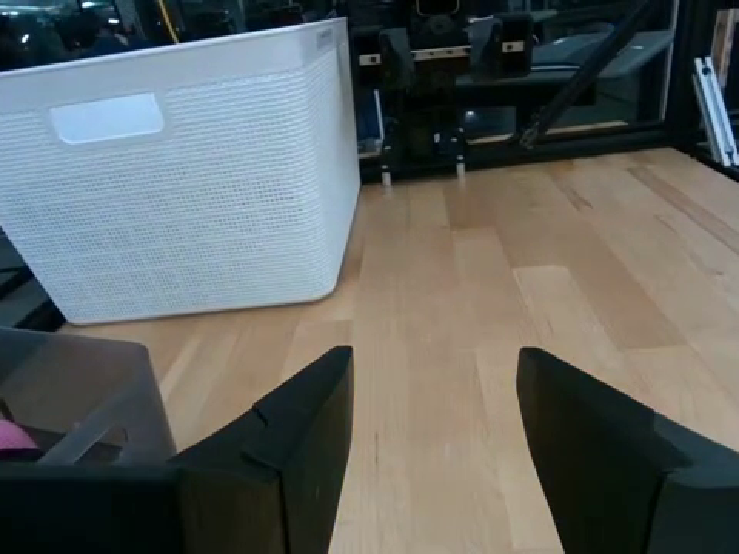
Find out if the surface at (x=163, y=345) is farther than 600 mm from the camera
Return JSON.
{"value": false}

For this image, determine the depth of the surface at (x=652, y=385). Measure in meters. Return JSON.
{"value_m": 0.297}

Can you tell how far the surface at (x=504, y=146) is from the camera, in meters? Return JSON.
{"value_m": 0.744}

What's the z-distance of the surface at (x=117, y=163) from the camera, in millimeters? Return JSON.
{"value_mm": 372}

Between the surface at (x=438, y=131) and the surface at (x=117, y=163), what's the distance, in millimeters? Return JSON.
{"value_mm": 457}

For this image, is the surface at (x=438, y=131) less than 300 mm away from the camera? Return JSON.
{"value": false}

